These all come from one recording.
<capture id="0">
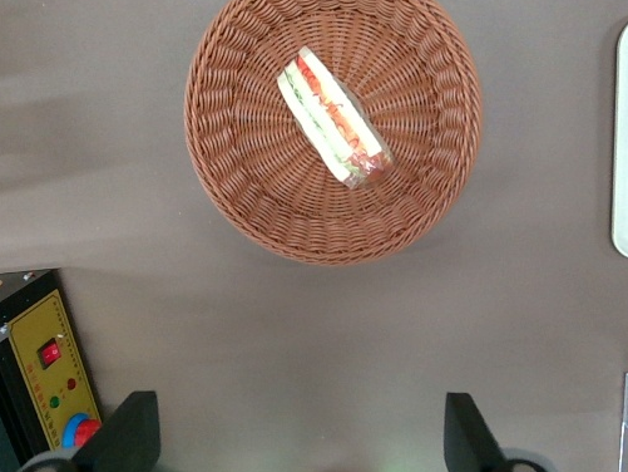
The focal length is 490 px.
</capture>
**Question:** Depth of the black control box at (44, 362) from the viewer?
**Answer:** Approx. 57.3 centimetres.

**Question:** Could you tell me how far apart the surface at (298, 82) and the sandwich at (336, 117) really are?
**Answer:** Approx. 6.7 centimetres.

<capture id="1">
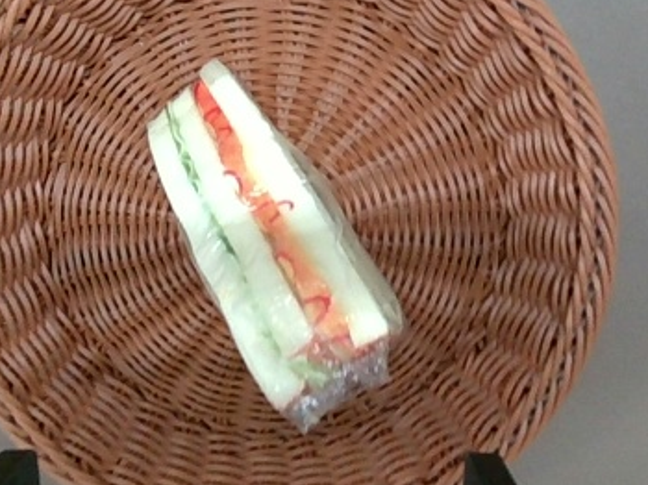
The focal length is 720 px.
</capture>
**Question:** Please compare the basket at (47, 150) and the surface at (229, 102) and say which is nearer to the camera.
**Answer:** The surface at (229, 102).

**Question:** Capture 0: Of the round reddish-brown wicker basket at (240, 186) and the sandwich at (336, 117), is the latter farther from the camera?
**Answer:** No.

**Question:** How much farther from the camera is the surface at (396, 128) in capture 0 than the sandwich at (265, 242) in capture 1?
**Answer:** 25.6 centimetres.

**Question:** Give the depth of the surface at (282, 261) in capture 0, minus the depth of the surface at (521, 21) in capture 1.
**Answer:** 31.2 centimetres.

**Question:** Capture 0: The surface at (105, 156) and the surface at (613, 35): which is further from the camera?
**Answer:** The surface at (105, 156).

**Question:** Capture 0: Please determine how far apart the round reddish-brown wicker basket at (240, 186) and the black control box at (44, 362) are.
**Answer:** Approx. 30.7 centimetres.

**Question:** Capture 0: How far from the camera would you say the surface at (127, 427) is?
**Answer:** Approx. 12.9 centimetres.

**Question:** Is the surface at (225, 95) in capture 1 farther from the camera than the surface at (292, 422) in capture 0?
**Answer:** No.

